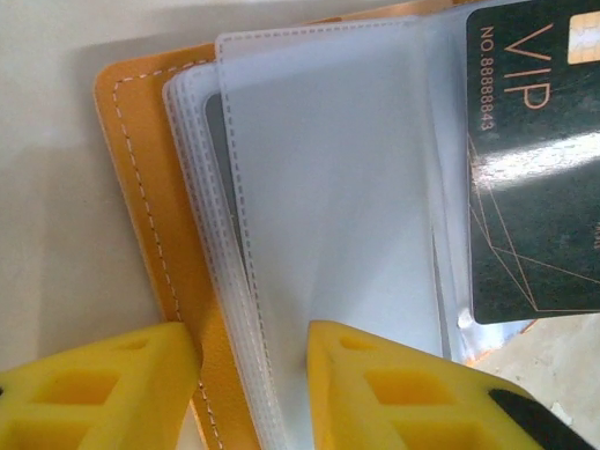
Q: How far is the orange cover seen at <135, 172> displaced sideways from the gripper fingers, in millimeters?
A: 19 left
